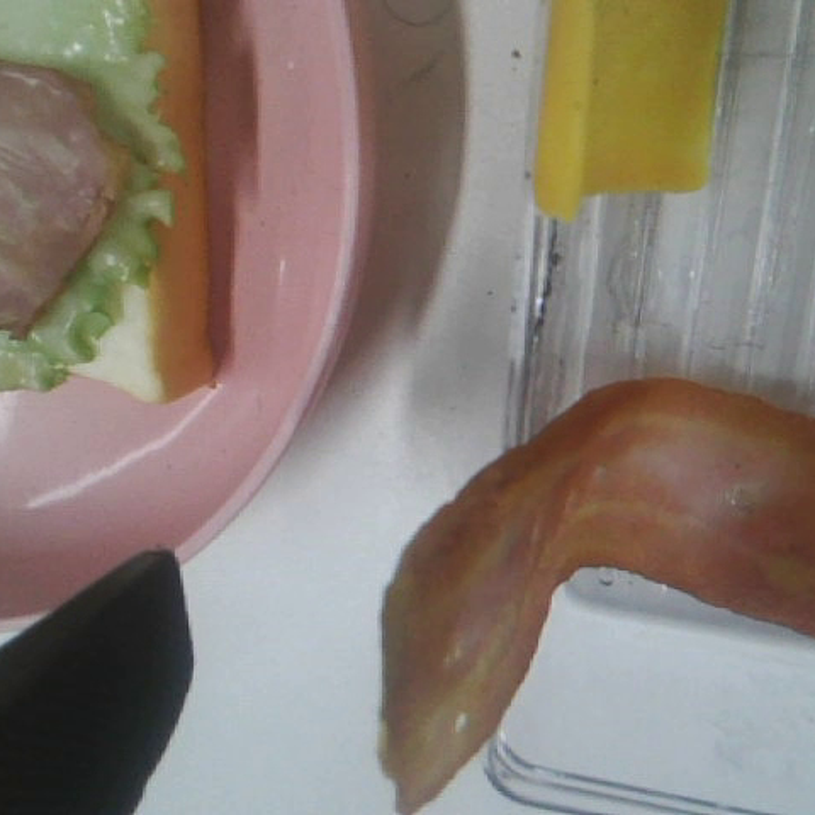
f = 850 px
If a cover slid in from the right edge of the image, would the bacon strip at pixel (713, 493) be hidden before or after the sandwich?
before

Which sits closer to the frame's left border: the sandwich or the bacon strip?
the sandwich

